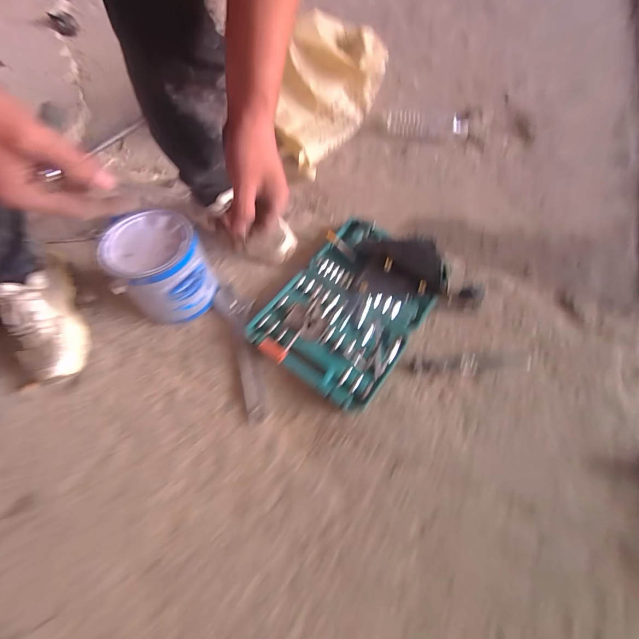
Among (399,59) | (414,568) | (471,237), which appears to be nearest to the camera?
(414,568)

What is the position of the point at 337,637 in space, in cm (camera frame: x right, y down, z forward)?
(2.5, 42.8, 42.8)

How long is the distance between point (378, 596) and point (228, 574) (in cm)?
21.5

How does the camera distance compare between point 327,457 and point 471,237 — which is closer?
point 327,457

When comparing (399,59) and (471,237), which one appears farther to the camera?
(399,59)

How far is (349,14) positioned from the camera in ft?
4.616

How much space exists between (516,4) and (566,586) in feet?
6.410

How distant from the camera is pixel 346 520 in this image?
1.616 feet

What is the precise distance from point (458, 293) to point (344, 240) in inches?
10.85

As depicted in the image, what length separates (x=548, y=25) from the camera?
4.116 feet

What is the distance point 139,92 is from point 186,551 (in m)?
0.690

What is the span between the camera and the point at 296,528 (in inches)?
19.15

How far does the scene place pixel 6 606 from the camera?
433 millimetres

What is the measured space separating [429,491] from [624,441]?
1.252ft

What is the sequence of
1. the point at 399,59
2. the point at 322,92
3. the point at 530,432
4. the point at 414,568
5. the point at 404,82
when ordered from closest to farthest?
the point at 414,568, the point at 530,432, the point at 322,92, the point at 404,82, the point at 399,59

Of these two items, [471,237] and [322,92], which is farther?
[322,92]

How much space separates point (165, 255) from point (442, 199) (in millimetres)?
707

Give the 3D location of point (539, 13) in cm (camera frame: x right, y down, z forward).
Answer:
(88.8, -123.6, 128.5)

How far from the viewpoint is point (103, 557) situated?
0.456 m

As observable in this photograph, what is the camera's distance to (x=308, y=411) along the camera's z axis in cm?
56.1

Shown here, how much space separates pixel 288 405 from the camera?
0.564 metres

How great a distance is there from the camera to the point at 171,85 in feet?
1.477

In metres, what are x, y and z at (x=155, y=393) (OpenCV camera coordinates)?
(-0.298, 0.133, 0.575)
